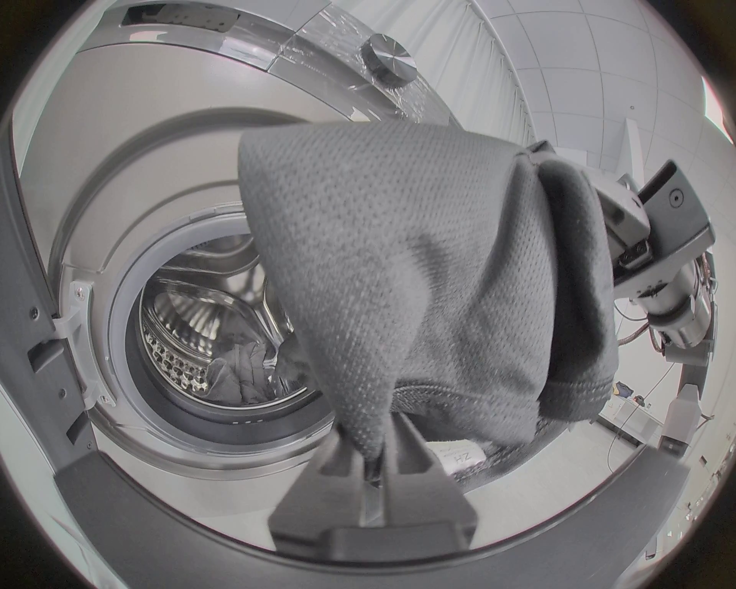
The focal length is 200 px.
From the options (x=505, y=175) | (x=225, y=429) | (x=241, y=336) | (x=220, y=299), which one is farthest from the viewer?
(x=241, y=336)

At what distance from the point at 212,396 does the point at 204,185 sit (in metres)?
0.281

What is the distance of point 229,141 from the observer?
0.101 m

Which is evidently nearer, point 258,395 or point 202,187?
point 202,187

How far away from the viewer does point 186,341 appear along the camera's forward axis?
1.231 feet

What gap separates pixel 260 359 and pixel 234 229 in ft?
1.405

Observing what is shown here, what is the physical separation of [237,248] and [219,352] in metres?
0.277

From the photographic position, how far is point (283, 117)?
0.108 m

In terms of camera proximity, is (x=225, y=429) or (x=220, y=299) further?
(x=220, y=299)

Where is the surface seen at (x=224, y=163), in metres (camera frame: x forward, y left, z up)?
(0.108, 0.102, 0.093)

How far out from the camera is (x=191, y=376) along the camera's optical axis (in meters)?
0.349

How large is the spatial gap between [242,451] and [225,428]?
0.135 feet

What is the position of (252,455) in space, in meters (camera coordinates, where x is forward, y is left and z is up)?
(0.218, 0.169, -0.238)

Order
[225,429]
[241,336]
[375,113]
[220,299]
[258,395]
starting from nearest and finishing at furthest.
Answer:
1. [375,113]
2. [225,429]
3. [258,395]
4. [220,299]
5. [241,336]

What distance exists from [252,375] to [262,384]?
0.032 metres

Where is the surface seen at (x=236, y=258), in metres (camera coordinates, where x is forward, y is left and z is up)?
(0.363, 0.270, 0.073)

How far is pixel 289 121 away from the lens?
112 millimetres

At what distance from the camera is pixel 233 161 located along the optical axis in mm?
110

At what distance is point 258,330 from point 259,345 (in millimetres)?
46

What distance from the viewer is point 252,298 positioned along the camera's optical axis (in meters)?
0.417

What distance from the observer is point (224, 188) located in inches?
4.54

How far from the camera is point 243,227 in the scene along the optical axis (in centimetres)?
12.9

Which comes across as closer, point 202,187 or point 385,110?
point 202,187
